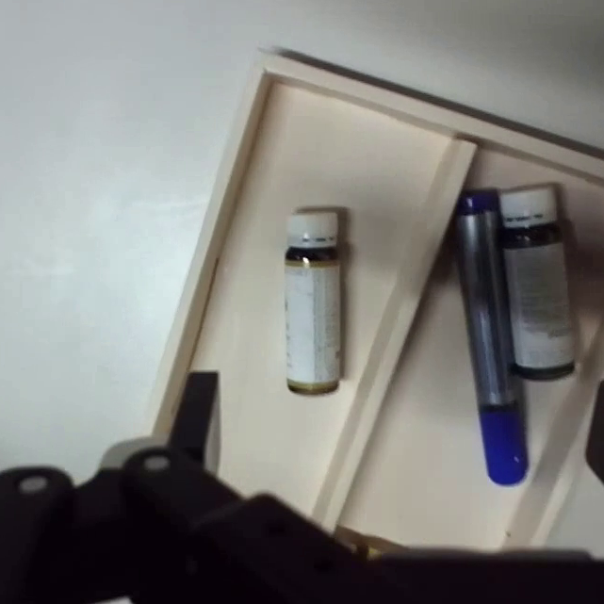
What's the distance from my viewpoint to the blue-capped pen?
approx. 0.293 meters
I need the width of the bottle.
approx. 0.025 meters
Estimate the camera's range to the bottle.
approx. 0.283 meters
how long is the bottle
approx. 0.080 meters
